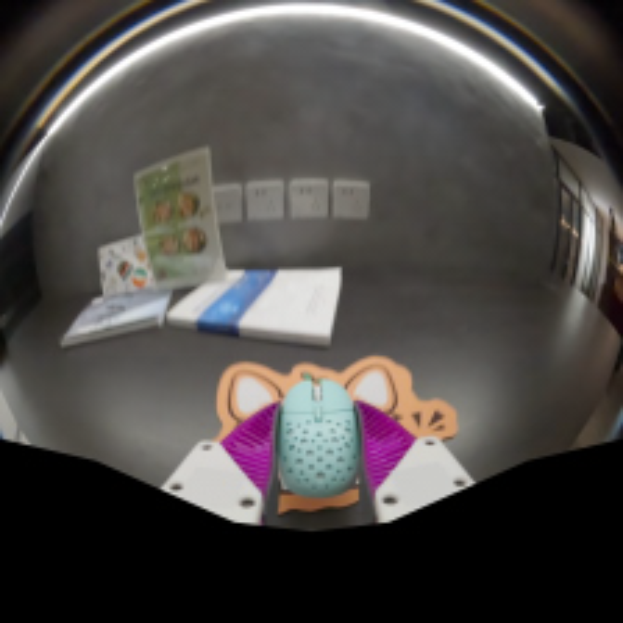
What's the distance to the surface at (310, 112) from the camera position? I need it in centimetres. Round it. About 44 centimetres.
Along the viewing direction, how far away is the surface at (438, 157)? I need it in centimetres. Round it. About 49 centimetres.
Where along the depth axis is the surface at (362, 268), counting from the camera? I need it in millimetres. About 632 millimetres.
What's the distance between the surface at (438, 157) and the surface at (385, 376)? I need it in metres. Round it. About 0.59 metres.
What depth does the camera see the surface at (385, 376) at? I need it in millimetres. About 296 millimetres.
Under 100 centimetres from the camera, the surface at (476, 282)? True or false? True.
